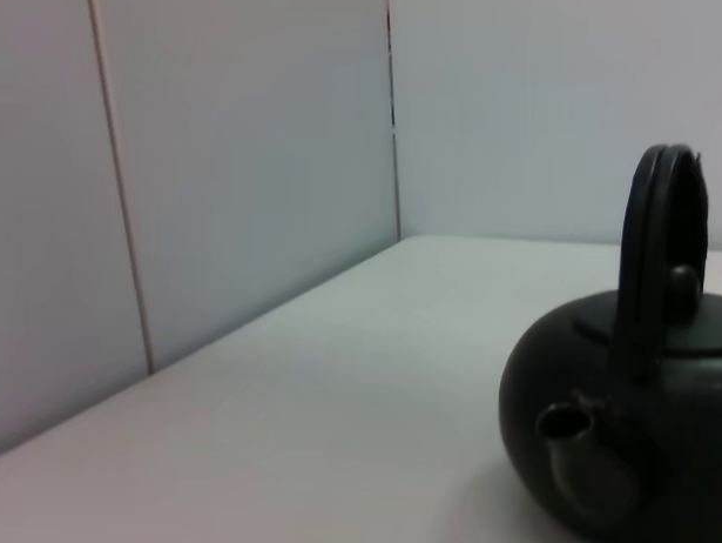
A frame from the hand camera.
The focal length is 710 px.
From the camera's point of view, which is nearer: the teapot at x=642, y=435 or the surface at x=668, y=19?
teapot at x=642, y=435
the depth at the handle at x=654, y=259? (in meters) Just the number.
0.247
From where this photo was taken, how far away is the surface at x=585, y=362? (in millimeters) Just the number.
270
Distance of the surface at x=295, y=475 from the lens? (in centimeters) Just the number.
35.7
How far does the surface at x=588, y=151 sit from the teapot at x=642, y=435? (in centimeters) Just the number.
51.8
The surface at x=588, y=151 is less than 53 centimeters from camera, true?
No
